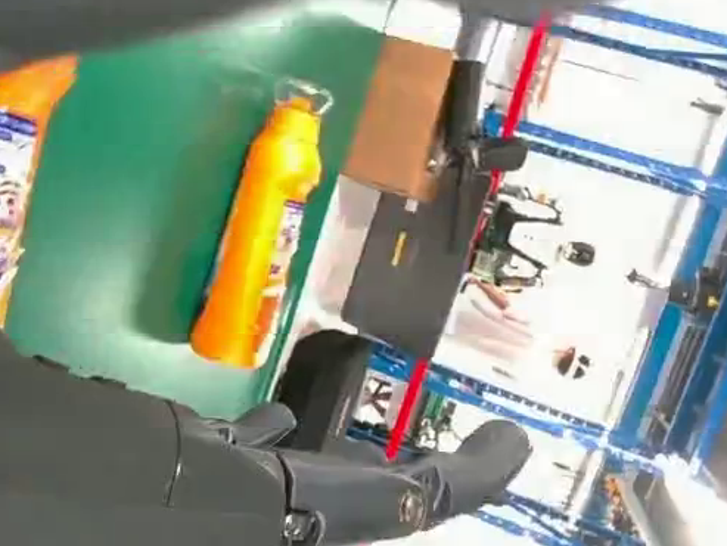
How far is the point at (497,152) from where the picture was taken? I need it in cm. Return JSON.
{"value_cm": 169.0}
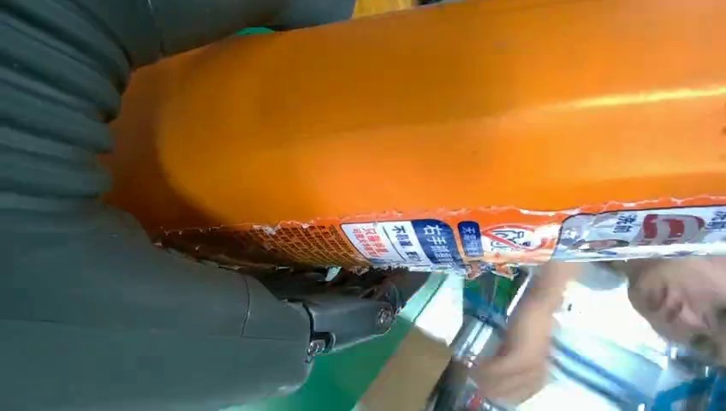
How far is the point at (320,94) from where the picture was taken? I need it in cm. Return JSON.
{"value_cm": 10.3}
